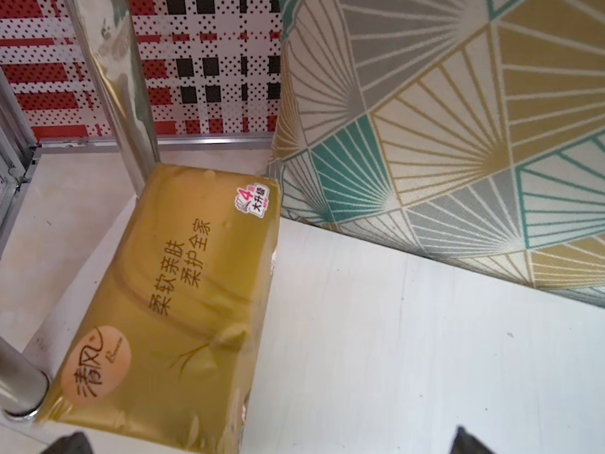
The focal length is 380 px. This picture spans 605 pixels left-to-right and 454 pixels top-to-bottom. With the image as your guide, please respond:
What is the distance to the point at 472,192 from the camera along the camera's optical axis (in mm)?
238

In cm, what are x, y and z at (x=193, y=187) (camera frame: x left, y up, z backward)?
(6.7, 2.3, -22.4)

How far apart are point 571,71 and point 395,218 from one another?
134 mm

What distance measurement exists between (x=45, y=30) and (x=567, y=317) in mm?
533

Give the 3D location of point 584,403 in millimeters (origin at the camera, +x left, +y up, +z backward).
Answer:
(-176, -104, -255)

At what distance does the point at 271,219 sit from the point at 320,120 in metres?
0.078

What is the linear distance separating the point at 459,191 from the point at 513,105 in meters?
0.059

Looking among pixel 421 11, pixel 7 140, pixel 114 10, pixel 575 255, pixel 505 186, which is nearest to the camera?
pixel 421 11

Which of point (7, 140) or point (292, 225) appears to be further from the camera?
point (7, 140)

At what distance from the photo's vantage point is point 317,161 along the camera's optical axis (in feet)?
0.962

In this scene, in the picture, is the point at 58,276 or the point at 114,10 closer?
the point at 114,10

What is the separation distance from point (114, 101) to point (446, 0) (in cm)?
19.3

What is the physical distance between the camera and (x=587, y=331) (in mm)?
287

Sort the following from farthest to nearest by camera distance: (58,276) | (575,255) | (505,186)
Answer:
(58,276) → (575,255) → (505,186)

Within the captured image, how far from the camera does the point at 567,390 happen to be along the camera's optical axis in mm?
258

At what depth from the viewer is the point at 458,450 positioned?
0.092 metres

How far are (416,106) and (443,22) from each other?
0.136 ft

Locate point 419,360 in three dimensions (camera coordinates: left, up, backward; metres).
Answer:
(-0.075, -0.083, -0.257)

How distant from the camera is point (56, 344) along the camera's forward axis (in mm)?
230

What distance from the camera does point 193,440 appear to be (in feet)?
0.481

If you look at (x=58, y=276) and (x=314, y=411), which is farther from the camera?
(x=58, y=276)

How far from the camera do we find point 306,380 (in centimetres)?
23.9

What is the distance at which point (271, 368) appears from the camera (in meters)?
0.240
